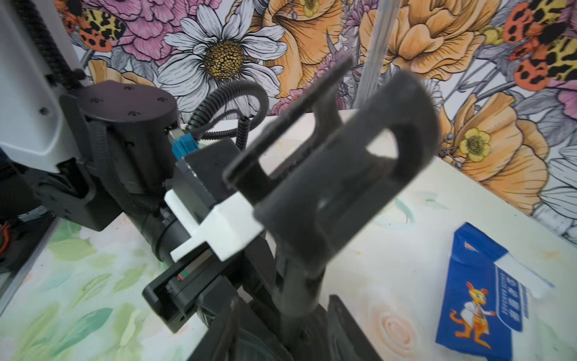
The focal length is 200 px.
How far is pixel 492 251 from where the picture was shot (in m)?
0.236

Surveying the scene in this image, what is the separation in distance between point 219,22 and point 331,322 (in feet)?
1.929

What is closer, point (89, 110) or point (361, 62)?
point (89, 110)

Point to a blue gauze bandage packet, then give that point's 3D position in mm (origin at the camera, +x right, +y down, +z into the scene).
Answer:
[481,300], at (197, 103, 200)

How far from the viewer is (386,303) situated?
223 mm

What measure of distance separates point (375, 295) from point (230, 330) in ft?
0.676

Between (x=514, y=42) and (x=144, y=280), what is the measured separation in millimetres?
660

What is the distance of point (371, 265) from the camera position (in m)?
0.257

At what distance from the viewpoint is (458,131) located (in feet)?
1.477

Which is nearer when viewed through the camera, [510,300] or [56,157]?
[56,157]

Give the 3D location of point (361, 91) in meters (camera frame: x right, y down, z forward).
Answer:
(0.263, -0.304, 0.679)

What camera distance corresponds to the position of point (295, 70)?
1.915ft

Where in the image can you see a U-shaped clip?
(337, 174)

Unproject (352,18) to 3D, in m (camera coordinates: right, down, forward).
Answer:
(0.189, -0.438, 0.556)

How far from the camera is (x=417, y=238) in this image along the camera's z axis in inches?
11.48

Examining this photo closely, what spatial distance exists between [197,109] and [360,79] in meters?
0.675

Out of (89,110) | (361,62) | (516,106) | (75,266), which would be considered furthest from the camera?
(361,62)

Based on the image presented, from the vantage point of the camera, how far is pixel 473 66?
40.7 cm

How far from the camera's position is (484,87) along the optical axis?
396 millimetres
